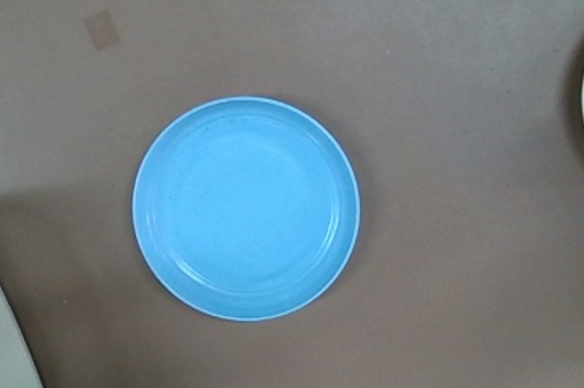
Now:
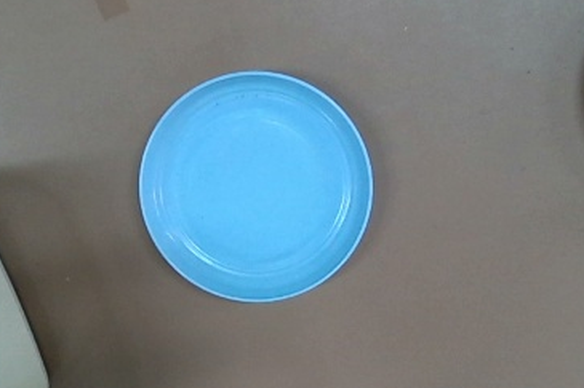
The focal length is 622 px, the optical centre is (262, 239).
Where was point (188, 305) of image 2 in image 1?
[183, 325]
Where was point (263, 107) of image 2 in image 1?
[251, 131]
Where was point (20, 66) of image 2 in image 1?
[16, 96]
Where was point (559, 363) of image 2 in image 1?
[551, 375]
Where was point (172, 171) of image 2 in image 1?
[164, 195]
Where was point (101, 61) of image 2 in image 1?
[94, 90]
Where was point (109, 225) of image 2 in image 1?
[105, 249]
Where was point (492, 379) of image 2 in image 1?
out of view
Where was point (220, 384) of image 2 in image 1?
out of view
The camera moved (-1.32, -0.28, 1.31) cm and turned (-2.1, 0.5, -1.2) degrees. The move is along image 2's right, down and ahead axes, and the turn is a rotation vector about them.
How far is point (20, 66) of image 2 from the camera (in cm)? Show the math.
Match in image 1: (16, 96)
Lens distortion: small
With the camera's turn undone = (16, 96) rotated by (2.1, -0.5, 1.2) degrees = (11, 66)
Shift in x = 11 − 20 = -9 px, too small to triangulate
Depth ≈ 52.9 cm
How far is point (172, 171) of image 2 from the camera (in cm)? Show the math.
Match in image 1: (164, 195)
Lens distortion: small
With the camera's turn undone = (164, 195) rotated by (2.1, -0.5, 1.2) degrees = (159, 170)
Shift in x = 159 − 172 = -13 px
Pixels from centre = 159 − 262 = -103 px
Depth = (focal length × move right − pixels from centre × move ahead) ÷ shift = (622 × (-1.32) − (-103) × 1.31) ÷ (-13) = (-821.04 − (-134.93)) ÷ (-13) = -686.11 ÷ (-13) = 52.8 cm
